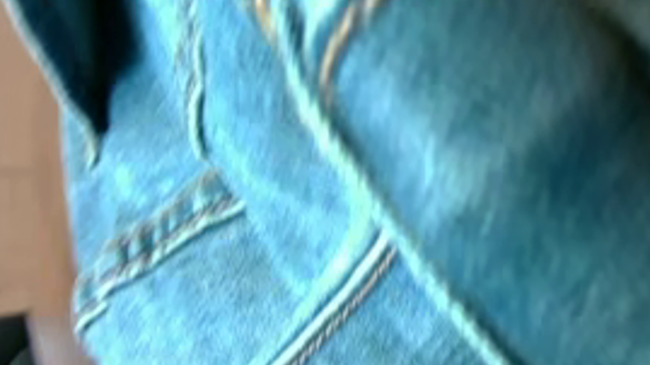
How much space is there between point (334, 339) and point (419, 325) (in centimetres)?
1.5

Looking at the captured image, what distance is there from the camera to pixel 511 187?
68mm

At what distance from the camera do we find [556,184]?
0.067 meters

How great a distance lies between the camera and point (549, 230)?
0.067 meters

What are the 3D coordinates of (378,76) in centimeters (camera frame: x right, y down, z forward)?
(0.5, -1.0, 7.4)

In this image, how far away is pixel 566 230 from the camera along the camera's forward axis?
67 millimetres

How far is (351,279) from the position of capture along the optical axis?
0.358 feet

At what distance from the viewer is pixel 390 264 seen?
104mm

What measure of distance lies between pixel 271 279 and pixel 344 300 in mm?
19

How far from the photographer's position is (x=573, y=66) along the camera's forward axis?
6.7 cm

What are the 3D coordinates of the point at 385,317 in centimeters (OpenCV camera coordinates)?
(0.8, 1.8, 10.7)

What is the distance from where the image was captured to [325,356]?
0.376 ft

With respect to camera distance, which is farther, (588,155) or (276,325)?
(276,325)

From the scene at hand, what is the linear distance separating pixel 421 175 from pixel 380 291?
0.120 feet

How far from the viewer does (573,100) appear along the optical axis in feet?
0.217

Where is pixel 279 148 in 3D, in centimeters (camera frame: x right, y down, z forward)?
(-0.6, -0.5, 11.1)

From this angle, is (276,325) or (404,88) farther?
(276,325)

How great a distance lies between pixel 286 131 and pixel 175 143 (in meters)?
0.043
